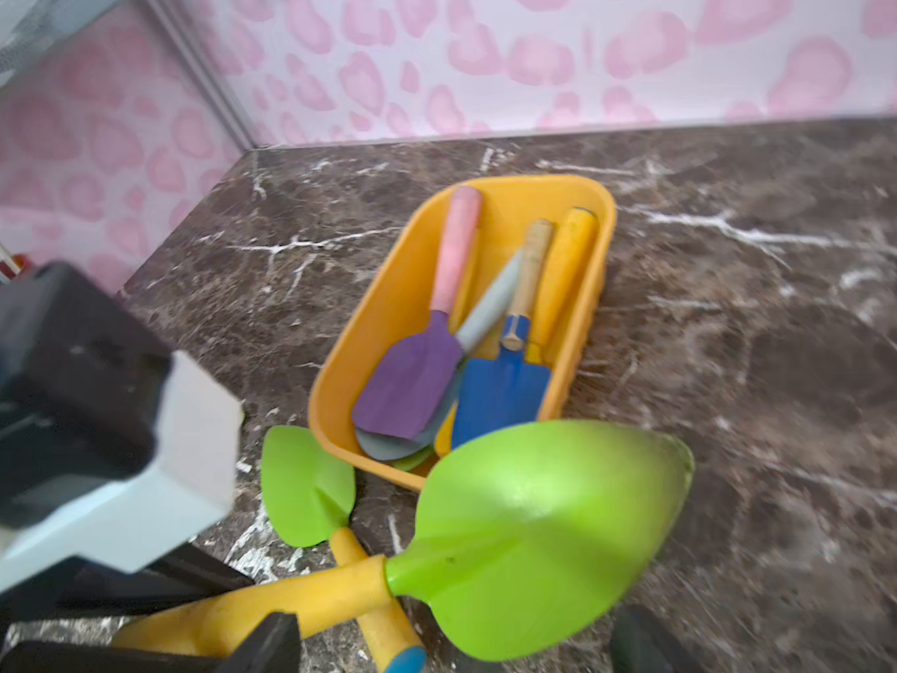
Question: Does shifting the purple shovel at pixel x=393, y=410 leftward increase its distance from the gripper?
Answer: Yes.

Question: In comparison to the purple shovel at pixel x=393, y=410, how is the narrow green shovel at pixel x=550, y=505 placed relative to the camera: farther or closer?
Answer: Closer.

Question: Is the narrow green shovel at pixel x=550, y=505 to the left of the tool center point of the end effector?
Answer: No.

